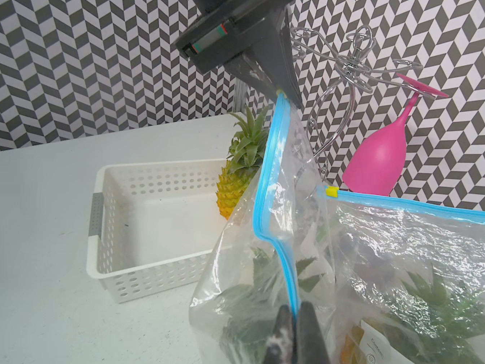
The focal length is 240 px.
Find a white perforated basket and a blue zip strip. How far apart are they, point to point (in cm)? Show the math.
White perforated basket: at (158, 223), depth ≈ 45.4 cm
Blue zip strip: at (264, 198), depth ≈ 14.2 cm
Gap in the image plane ≈ 22.2 cm
Depth gap = 45.4 − 14.2 = 31.2 cm
Straight-line distance = √(gap in the image plane² + depth gap²) = √(22.2² + 31.2²) = 38.3 cm
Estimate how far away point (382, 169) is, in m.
0.362
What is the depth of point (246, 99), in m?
0.819
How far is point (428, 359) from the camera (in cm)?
19.0
